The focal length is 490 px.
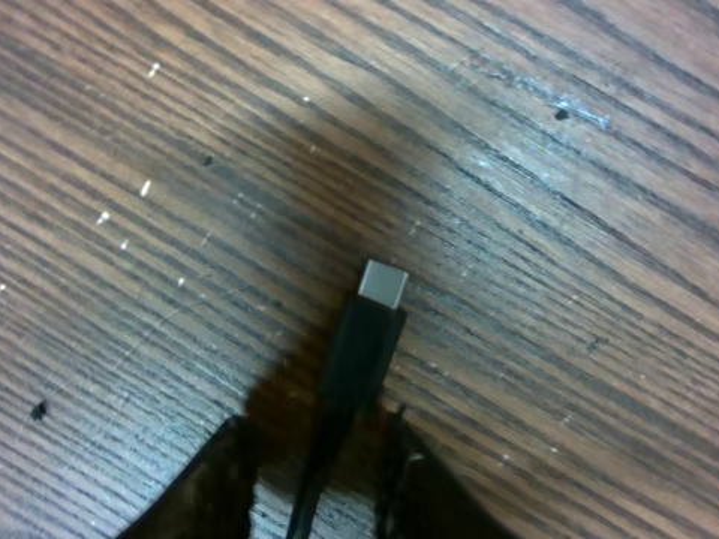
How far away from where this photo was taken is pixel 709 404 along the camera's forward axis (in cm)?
10.1

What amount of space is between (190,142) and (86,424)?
65mm

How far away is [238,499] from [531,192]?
0.08 metres

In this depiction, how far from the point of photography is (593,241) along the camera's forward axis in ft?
0.32

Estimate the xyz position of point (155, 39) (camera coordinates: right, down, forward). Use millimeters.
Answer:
(-41, -46, 93)

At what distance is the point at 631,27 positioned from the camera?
0.09 meters

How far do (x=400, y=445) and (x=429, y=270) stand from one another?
0.03 metres

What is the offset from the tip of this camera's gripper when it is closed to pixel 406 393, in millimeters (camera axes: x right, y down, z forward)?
(16, -9, 6)

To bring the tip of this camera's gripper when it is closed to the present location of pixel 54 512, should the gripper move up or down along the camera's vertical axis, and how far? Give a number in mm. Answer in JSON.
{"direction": "down", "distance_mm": 21}

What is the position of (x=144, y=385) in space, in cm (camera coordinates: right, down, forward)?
(-4.6, 2.5, 10.1)

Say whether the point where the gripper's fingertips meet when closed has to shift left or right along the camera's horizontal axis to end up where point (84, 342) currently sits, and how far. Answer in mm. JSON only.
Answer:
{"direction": "left", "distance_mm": 53}

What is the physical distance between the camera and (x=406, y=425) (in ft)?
0.30

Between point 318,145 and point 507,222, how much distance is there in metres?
0.04

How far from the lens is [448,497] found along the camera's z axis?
0.212 feet

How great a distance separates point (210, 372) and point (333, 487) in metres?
0.04

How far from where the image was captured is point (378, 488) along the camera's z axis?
10.2cm

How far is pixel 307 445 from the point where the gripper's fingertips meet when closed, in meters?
0.01

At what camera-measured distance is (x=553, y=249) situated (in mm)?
98

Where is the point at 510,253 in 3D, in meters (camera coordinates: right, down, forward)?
(0.030, -0.003, 0.098)

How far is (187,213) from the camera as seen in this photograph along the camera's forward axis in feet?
0.32

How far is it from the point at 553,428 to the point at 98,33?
0.12 metres

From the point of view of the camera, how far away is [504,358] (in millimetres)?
100
